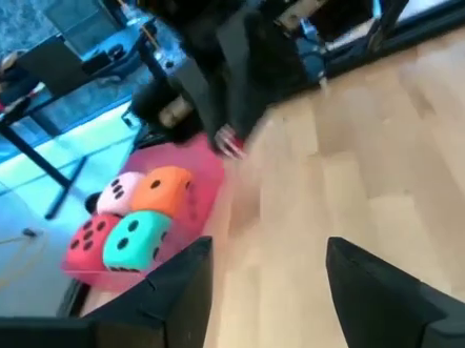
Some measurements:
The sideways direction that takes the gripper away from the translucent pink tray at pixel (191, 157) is right.
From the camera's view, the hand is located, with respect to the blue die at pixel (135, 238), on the right.
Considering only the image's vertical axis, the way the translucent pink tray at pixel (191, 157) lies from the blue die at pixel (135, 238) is up.
